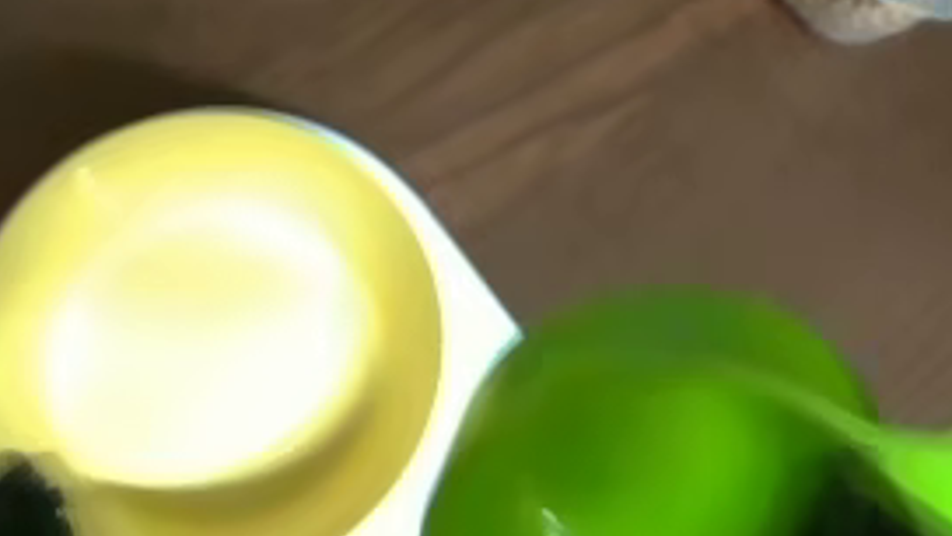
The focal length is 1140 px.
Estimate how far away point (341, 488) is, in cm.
29.6
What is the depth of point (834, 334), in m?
0.396
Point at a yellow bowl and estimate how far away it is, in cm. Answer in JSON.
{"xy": [201, 317], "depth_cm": 32.3}
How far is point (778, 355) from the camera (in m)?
0.099
